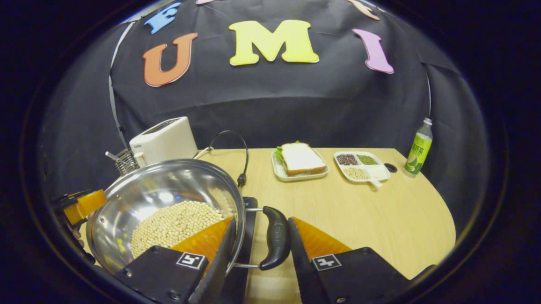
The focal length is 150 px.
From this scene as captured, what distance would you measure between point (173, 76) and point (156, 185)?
557mm

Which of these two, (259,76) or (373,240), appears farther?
(259,76)

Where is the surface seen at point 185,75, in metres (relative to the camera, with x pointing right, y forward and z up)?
(-0.356, 0.490, 0.387)

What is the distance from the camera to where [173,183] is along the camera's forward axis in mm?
225

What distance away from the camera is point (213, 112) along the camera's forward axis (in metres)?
0.58

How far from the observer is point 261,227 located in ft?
0.78

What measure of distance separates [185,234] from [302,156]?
352 millimetres

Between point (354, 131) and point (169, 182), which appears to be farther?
point (354, 131)

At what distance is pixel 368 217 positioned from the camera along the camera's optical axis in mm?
233

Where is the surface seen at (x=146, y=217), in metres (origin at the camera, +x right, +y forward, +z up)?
(-0.219, 0.172, -0.128)

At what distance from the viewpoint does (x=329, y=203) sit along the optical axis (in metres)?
0.29

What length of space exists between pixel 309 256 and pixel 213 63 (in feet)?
2.31

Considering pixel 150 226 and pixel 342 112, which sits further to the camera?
pixel 342 112

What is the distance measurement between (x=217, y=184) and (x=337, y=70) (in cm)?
63.2

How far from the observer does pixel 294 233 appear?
0.10 metres

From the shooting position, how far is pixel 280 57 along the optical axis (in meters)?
0.49

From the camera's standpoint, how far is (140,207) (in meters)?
0.18

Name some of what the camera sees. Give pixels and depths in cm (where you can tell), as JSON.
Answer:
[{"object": "green bottle", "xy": [419, 148]}, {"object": "cooktop", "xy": [248, 223]}, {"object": "cable", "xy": [247, 154]}, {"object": "pot", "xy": [158, 191], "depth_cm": 21.4}, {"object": "sandwich plate", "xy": [301, 160], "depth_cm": 39.4}, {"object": "wooden table", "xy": [383, 214], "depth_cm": 23.0}]
